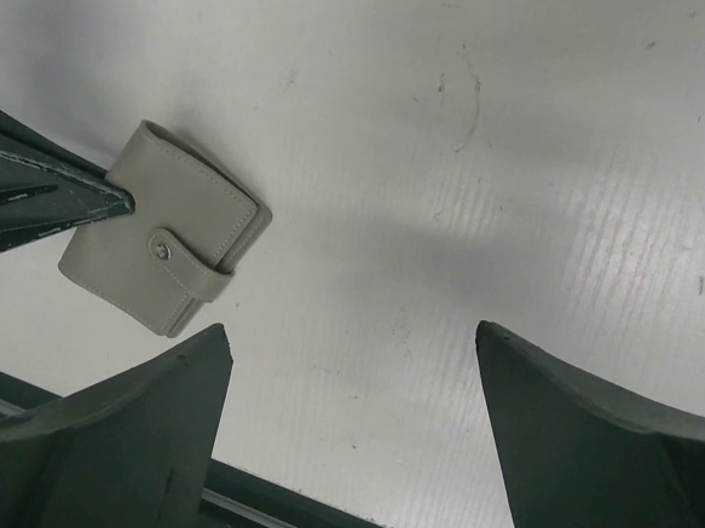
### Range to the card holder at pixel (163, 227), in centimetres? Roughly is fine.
About 26 centimetres from the camera.

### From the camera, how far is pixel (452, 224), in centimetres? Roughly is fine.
It's about 23 centimetres away.

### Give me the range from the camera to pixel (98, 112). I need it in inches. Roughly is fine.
Around 11 inches.

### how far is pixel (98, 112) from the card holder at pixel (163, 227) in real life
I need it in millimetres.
Approximately 94 millimetres.

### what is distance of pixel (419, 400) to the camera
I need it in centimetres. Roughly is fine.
25 centimetres from the camera.

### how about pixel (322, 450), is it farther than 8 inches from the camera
yes

